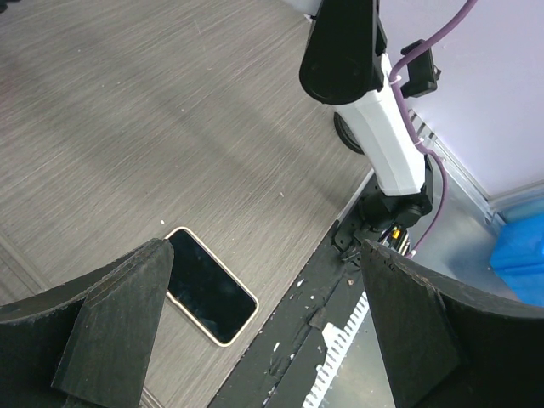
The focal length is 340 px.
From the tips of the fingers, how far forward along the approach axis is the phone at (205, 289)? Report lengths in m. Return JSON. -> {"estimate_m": 0.104}
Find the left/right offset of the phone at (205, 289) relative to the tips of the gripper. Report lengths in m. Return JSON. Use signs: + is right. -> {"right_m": -0.080}
